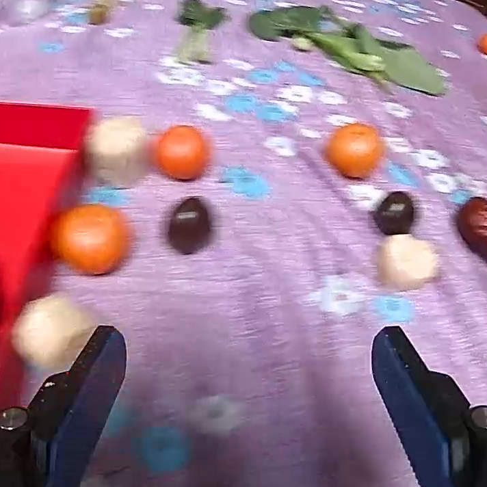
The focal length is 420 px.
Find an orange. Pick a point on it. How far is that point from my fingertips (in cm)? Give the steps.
Where the fingertips would meet: at (249, 329), depth ≈ 13.1 cm
Orange: at (355, 146), depth ≈ 25.0 cm
Ahead = object depth − fingertip depth = 25.0 − 13.1 = 11.9 cm
Right of the fingertips ≈ 6.5 cm
Down from the fingertips ≈ -8.0 cm
Distance = √(ahead² + right² + down²) = √(11.9² + 6.5² + (-8.0)²) = 15.7 cm
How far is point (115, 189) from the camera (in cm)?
23.4
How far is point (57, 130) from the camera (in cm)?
23.4
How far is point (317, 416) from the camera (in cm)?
15.9
